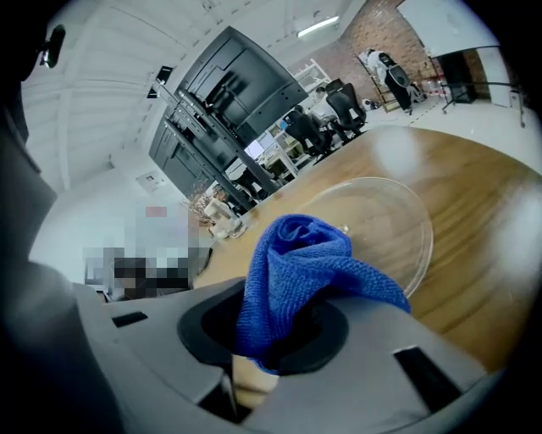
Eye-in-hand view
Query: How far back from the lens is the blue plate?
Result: not in frame
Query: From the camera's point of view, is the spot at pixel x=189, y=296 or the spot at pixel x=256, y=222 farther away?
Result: the spot at pixel x=256, y=222
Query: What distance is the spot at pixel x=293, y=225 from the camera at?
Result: 4.4 inches
